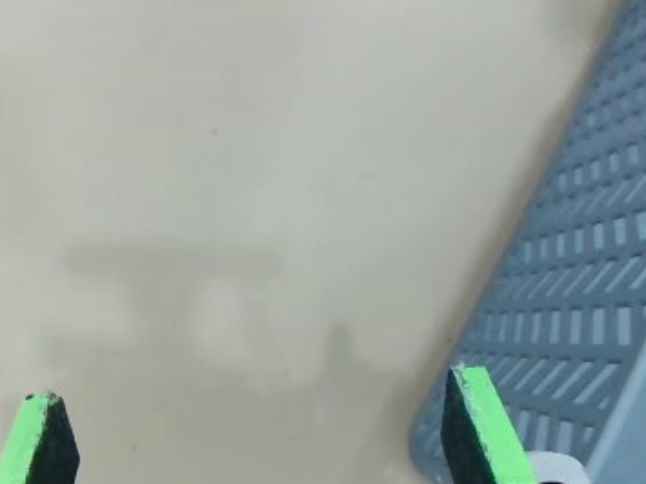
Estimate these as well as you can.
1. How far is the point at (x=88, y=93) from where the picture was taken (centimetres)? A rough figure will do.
Approximately 24 centimetres.
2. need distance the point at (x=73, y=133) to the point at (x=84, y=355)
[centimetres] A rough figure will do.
Best guess: 8 centimetres.
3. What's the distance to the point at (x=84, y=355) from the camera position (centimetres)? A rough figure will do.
Estimated at 23 centimetres.
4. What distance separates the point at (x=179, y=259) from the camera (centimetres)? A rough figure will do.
Maybe 24 centimetres.
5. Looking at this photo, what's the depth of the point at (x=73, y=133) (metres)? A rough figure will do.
Around 0.24 metres.
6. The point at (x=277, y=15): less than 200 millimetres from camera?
no
